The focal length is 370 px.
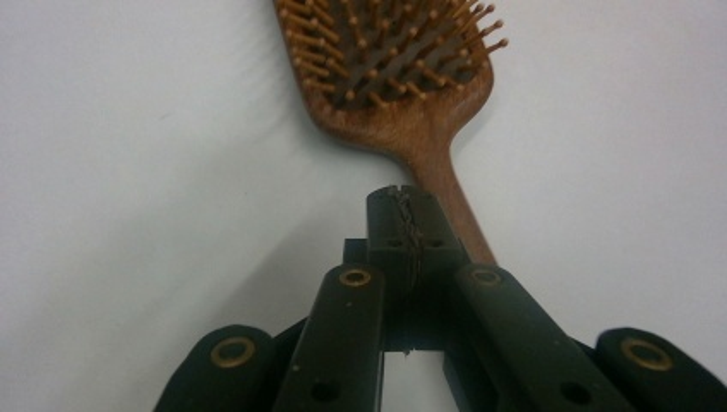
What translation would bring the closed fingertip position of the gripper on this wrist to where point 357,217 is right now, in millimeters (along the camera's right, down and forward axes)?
(-12, -3, 42)

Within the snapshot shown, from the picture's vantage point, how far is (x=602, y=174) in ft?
0.55

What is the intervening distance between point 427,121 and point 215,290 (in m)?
0.11

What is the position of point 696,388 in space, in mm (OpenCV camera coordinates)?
(44, 24, 49)

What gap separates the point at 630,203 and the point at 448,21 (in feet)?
0.37

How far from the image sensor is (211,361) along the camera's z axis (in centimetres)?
5.4

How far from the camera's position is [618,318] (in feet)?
0.50

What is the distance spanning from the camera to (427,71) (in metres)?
0.15

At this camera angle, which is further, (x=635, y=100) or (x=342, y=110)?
(x=635, y=100)

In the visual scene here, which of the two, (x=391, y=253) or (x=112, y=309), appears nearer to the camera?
(x=391, y=253)

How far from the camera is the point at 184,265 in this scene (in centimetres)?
14.6

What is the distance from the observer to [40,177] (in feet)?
0.49

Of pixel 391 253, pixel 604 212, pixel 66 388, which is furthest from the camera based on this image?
pixel 604 212

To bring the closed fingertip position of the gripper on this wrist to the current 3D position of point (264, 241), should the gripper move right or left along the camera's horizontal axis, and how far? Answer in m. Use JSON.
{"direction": "left", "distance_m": 0.049}

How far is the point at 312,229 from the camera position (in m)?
0.15

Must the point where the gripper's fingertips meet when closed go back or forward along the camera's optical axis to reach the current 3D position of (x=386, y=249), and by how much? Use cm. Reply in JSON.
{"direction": "back", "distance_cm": 3.7}

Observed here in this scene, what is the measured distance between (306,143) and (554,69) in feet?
0.41

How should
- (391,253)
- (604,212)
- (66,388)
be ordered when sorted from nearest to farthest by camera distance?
(391,253)
(66,388)
(604,212)

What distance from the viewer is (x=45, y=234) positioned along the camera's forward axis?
14.5 cm

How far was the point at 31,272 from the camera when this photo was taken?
0.14 metres

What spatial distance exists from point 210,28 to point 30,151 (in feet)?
0.30

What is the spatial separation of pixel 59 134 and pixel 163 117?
42 millimetres

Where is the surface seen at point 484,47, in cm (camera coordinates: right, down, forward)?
(5.1, -6.7, 15.7)

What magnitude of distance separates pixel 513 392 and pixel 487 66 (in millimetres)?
142

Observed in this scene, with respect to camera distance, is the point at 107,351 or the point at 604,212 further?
the point at 604,212

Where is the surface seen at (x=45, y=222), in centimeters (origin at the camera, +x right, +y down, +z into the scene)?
(-12.6, 0.6, 14.6)

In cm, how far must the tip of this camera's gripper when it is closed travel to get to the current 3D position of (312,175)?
5.8
